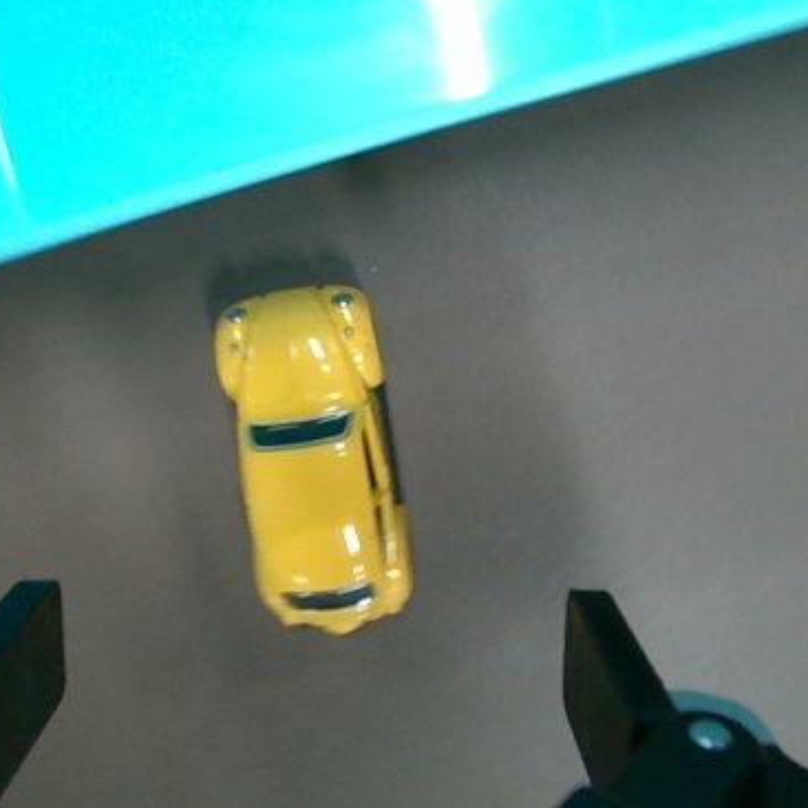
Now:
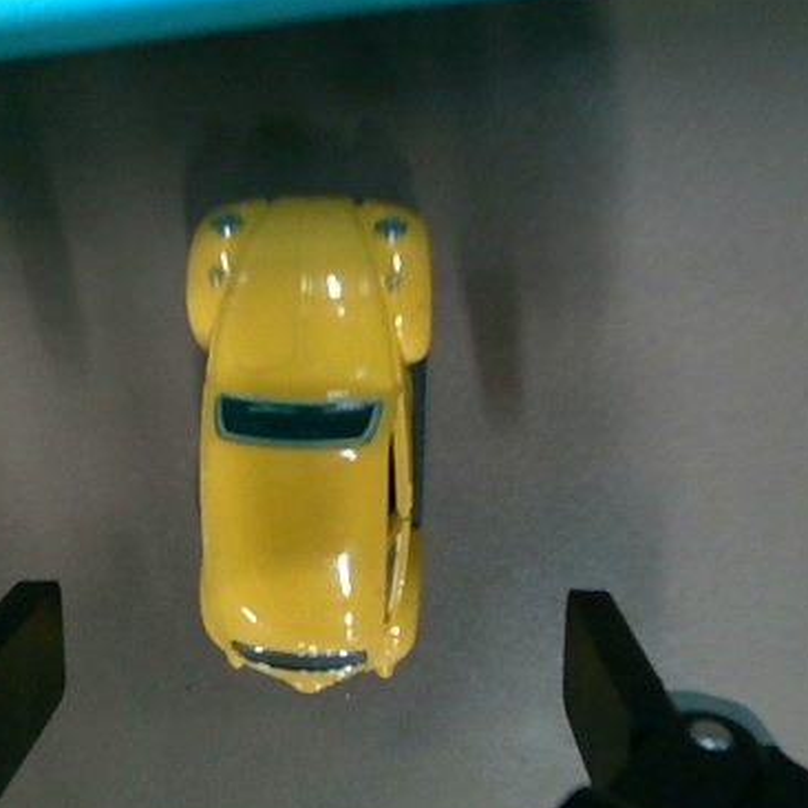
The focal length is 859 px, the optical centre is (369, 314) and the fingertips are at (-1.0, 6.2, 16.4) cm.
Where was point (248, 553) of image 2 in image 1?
[281, 529]
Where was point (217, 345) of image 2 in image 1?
[242, 394]
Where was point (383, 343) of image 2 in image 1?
[348, 373]
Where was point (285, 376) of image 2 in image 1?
[289, 405]
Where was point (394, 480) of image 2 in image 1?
[371, 462]
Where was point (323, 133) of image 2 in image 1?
[291, 248]
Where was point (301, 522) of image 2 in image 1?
[313, 501]
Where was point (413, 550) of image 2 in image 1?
[397, 515]
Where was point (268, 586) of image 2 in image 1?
[298, 551]
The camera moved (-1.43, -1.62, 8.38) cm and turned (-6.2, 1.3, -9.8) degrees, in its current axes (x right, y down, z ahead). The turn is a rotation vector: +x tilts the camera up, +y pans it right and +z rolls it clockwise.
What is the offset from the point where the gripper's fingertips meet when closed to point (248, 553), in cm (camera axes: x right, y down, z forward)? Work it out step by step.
In image 1: (281, 529)
Lens distortion: small
Corrected for the turn = (281, 529) rotated by (6.2, -1.3, 9.8) degrees = (236, 414)
Parallax in y = 414 - 553 = -139 px
Pixels from centre = 414 - 314 = 100 px
Depth = (focal length · move down - pixels from centre · move ahead) / parallax = (859 · (-1.62) - 100 · 8.38) / (-139) = (-1391.58 - 838) / (-139) = -2229.58 / (-139) = 16.0 cm
Right of the camera = (x - centre x) · depth / focal length = (248 - 369) · 16.0 / 859 = -2.3 cm
Down from the camera = (y - centre y) · depth / focal length = (553 - 314) · 16.0 / 859 = 4.5 cm
From the fingertips = (right, down, depth) - fingertips = (-2.3, 4.5, 16.0) - (-1.0, 6.2, 16.4) = (-1.3, -1.7, -0.4) cm
Between the fingers? no
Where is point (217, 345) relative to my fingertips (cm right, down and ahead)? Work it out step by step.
In image 1: (242, 394)
Lens distortion: small
Corrected for the turn = (242, 394) rotated by (6.2, -1.3, 9.8) degrees = (219, 277)
Parallax in y = 277 - 345 = -68 px
Pixels from centre = 277 - 314 = -37 px
Depth = (focal length · move down - pixels from centre · move ahead) / parallax = (859 · (-1.62) - (-37) · 8.38) / (-68) = (-1391.58 - (-310.06)) / (-68) = -1081.52 / (-68) = 15.9 cm
Right of the camera = (x - centre x) · depth / focal length = (217 - 369) · 15.9 / 859 = -2.8 cm
Down from the camera = (y - centre y) · depth / focal length = (345 - 314) · 15.9 / 859 = 0.6 cm
From the fingertips = (right, down, depth) - fingertips = (-2.8, 0.6, 15.9) - (-1.0, 6.2, 16.4) = (-1.8, -5.6, -0.5) cm
Between the fingers? no
